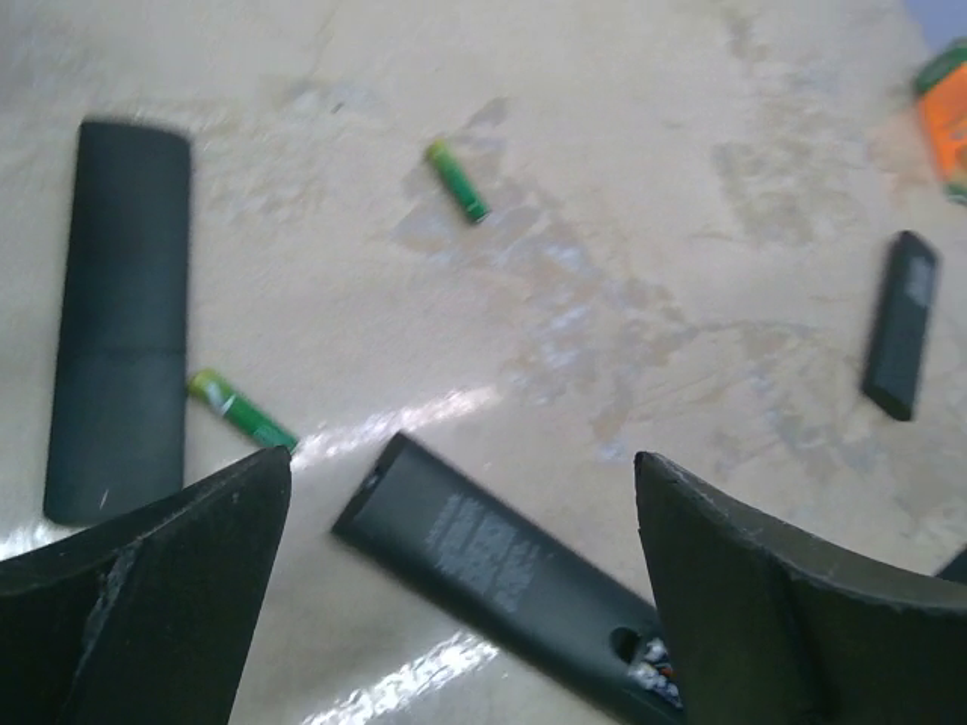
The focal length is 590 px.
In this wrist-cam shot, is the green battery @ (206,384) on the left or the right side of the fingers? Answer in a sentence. That's left.
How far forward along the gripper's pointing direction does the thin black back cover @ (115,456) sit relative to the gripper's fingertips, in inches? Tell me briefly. About 0.9 in along the axis.
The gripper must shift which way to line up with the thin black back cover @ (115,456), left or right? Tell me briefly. Left.
